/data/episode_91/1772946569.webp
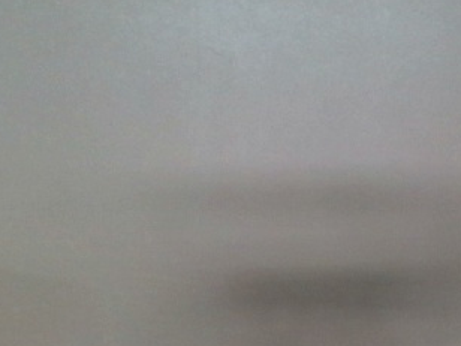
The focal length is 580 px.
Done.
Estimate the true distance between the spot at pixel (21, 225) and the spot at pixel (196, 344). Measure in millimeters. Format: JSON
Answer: {"answer_mm": 195}
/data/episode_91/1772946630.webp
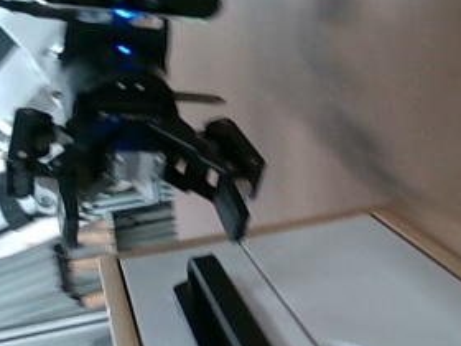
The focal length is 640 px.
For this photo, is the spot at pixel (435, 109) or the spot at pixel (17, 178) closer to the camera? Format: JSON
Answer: {"answer": "spot at pixel (435, 109)"}
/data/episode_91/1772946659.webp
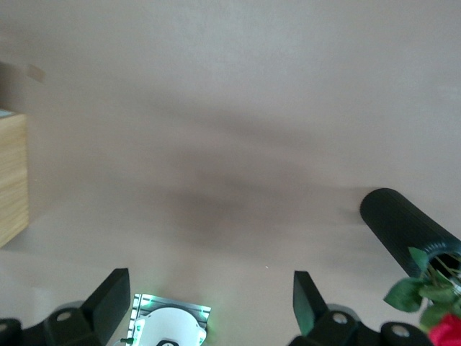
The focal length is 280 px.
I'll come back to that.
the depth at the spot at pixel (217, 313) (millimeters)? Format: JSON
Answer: {"answer_mm": 722}
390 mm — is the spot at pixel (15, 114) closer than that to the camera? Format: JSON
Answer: {"answer": false}
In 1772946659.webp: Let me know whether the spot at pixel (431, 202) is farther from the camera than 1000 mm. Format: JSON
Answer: {"answer": false}
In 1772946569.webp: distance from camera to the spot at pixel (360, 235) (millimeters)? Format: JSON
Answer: {"answer_mm": 528}
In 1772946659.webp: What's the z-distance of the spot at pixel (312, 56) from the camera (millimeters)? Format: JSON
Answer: {"answer_mm": 495}
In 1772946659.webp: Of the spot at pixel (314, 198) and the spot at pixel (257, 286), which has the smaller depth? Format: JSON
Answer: {"answer": "spot at pixel (314, 198)"}
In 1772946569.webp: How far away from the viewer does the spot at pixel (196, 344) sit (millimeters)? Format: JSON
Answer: {"answer_mm": 565}
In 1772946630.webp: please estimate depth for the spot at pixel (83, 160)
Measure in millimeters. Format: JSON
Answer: {"answer_mm": 386}
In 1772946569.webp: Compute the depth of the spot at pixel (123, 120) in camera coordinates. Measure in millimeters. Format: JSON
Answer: {"answer_mm": 537}
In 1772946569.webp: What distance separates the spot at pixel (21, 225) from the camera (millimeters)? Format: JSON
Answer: {"answer_mm": 565}
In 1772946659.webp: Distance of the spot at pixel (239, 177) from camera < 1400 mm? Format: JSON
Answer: {"answer": true}
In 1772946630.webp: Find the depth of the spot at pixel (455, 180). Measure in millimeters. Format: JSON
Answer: {"answer_mm": 361}
